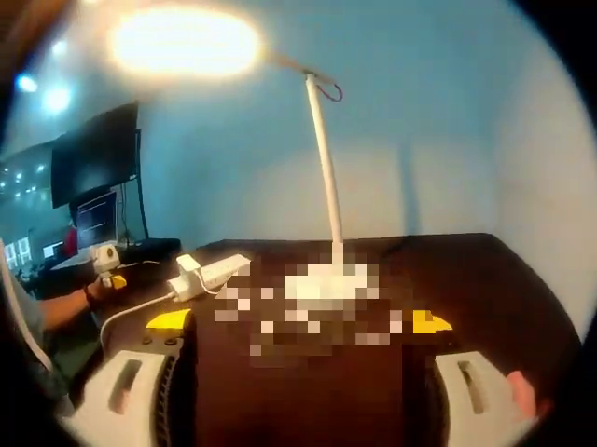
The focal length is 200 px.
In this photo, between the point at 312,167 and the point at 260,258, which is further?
the point at 312,167

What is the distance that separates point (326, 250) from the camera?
55.1 cm

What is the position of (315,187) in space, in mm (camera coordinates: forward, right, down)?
(690, 56, -133)

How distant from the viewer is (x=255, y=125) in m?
0.774

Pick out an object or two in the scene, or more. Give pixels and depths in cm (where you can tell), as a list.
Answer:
- lamp pole (322, 158)
- strip (211, 272): 39.2 cm

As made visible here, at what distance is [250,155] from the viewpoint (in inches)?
32.22

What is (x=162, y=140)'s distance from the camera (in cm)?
134.5

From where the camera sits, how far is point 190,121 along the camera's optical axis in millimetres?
1047

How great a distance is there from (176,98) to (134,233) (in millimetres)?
1798

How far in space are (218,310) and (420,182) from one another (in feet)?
1.959

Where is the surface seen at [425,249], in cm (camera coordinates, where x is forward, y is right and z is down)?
(40.8, 30.6, 5.9)

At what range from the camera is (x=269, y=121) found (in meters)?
0.734

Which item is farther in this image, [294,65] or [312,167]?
[312,167]

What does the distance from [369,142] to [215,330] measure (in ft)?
2.035

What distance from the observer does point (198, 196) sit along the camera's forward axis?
43.86 inches

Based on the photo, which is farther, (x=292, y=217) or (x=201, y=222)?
(x=201, y=222)

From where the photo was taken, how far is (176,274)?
484 mm

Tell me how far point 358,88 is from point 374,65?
0.378ft
